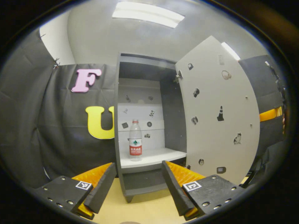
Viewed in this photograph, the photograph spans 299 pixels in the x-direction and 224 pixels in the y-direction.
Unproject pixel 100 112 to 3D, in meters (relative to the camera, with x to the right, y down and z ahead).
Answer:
(-0.430, 0.003, 0.803)

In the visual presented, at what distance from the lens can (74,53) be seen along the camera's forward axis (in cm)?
152.7

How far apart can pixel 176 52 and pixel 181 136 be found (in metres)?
2.346

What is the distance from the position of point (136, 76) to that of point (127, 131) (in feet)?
1.648

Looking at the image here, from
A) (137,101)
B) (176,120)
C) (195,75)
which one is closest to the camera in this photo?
(195,75)

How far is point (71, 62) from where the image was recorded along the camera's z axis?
1601mm

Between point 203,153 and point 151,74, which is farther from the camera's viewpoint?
point 151,74

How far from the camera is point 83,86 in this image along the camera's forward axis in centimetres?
82.5

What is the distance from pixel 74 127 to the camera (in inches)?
26.35

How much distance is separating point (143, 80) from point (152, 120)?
41.2 centimetres

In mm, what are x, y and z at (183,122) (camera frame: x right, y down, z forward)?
(207, 68, 576)

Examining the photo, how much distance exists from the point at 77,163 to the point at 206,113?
39.92 inches

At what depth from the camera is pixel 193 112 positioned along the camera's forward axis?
49.0 centimetres

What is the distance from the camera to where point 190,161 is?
460 millimetres

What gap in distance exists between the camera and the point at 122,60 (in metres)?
0.508

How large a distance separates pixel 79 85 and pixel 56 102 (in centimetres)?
31.7

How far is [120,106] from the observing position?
0.729 metres

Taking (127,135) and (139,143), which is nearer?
(139,143)

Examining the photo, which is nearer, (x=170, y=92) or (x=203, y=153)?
(x=203, y=153)

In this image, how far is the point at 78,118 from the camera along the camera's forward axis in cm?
70.7

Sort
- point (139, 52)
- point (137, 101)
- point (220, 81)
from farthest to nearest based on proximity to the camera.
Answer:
point (139, 52), point (137, 101), point (220, 81)

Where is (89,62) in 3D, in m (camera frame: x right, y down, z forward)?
(-1.587, -1.565, 2.014)

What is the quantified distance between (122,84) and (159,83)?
34.8 centimetres
